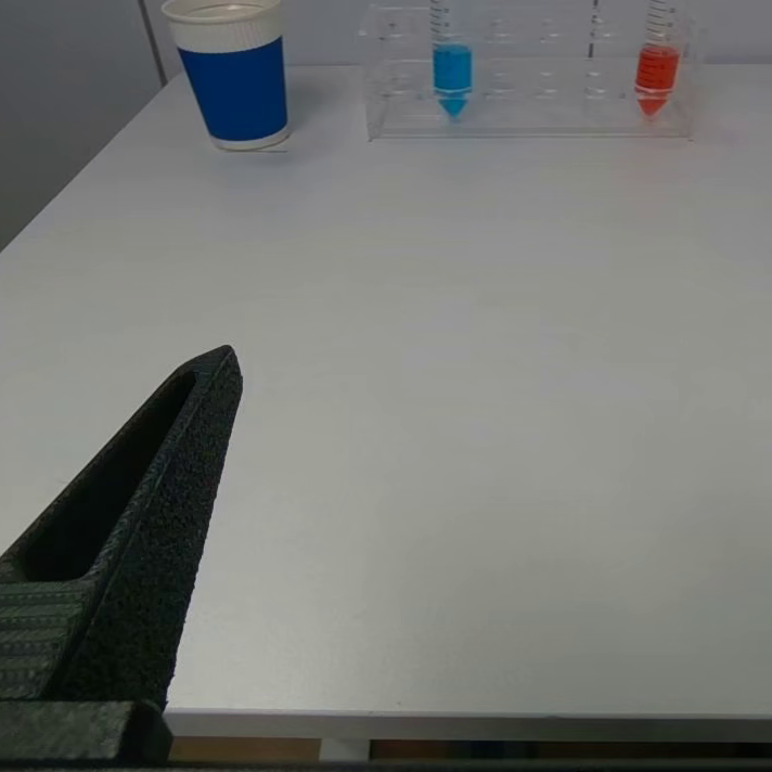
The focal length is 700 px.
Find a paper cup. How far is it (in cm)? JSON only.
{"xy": [227, 34], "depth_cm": 45.4}
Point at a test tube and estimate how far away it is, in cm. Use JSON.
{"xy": [453, 61], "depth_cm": 50.5}
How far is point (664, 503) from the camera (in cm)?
26.3
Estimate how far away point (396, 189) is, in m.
0.46
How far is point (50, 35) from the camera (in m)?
0.67
